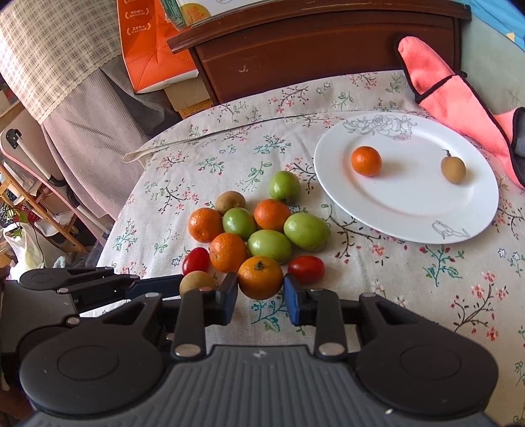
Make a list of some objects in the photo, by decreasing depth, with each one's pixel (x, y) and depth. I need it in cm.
cardboard box: [188, 97]; 49.3 cm
pink cloth: [89, 135]; 44.7 cm
orange paper bag: [145, 28]; 36.5 cm
green fruit: [284, 186]; 21.6 cm
green fruit: [238, 221]; 20.6 cm
red cherry tomato: [198, 259]; 20.5 cm
white plate: [410, 199]; 18.8 cm
green fruit: [273, 244]; 18.2 cm
green fruit: [309, 232]; 17.9 cm
red cherry tomato: [308, 270]; 16.8 cm

